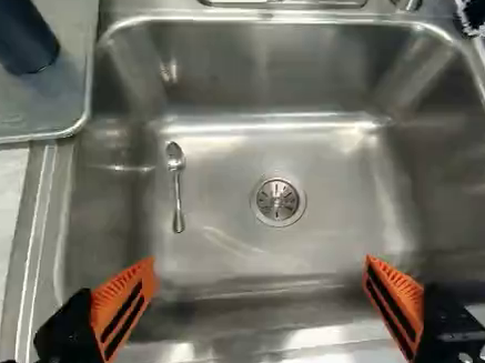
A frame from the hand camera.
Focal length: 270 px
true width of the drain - 0.104 meters
